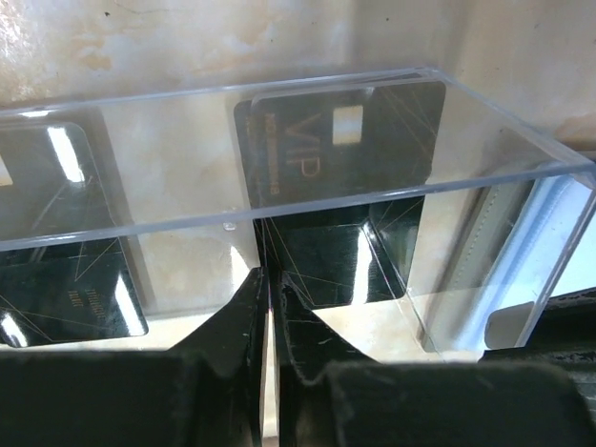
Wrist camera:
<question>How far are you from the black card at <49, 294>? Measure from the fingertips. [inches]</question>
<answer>The straight-line distance between the gripper tips and the black card at <49, 294> is 3.3 inches.</answer>
